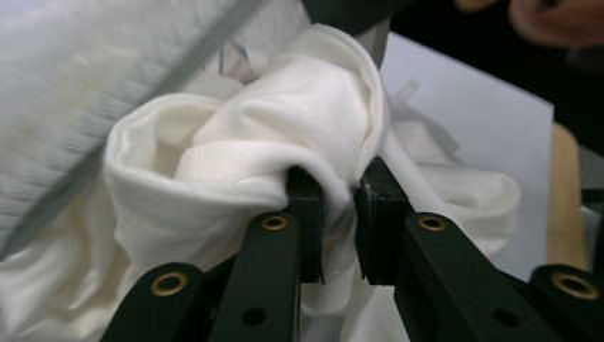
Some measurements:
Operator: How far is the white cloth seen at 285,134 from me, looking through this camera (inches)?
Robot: Depth: 3.4 inches.
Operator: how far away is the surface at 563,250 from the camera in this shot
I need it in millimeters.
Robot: 251 millimeters from the camera.
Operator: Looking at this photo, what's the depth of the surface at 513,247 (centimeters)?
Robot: Estimated at 22.1 centimeters.
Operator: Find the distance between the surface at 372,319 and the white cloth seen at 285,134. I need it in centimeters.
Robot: It's about 14.0 centimeters.
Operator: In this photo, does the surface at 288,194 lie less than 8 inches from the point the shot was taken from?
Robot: yep
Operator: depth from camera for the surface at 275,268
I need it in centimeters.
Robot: Looks like 6.0 centimeters.
